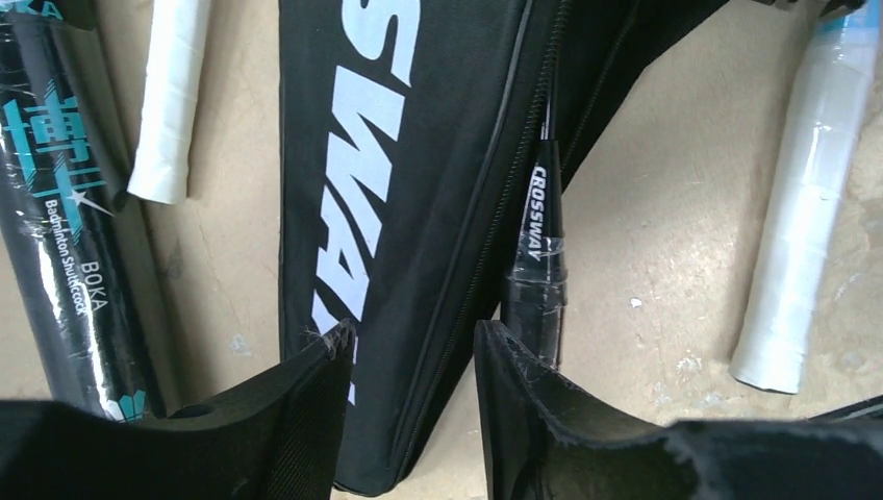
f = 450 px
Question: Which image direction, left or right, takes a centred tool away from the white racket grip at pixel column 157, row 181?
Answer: Right

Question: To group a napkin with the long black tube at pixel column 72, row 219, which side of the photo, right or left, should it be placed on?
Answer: Left

